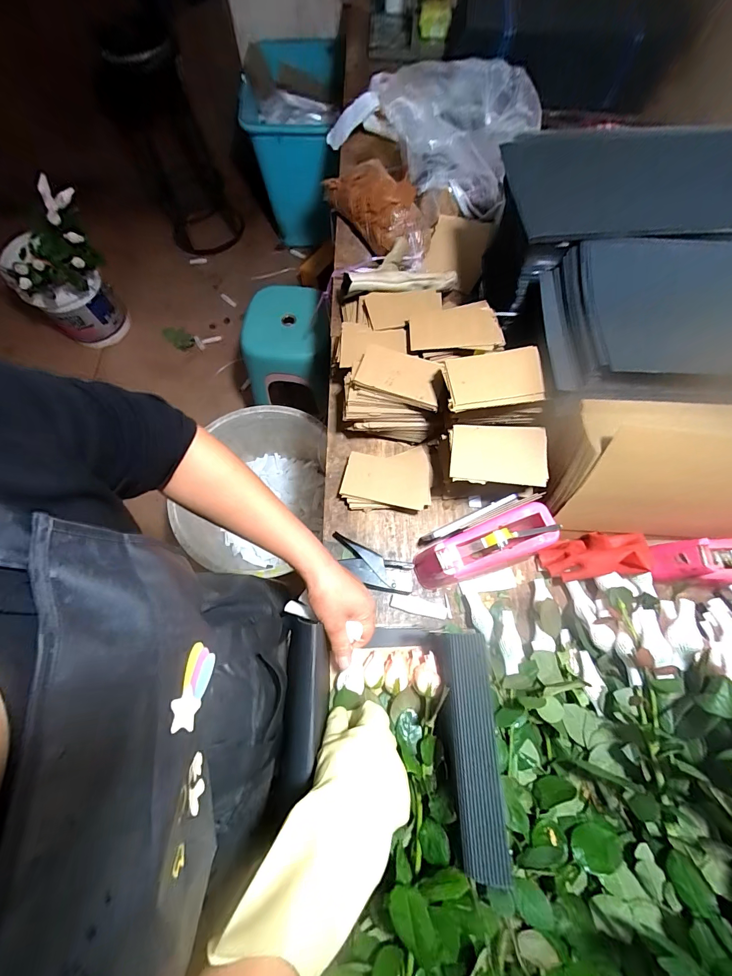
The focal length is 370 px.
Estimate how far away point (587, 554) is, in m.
0.55
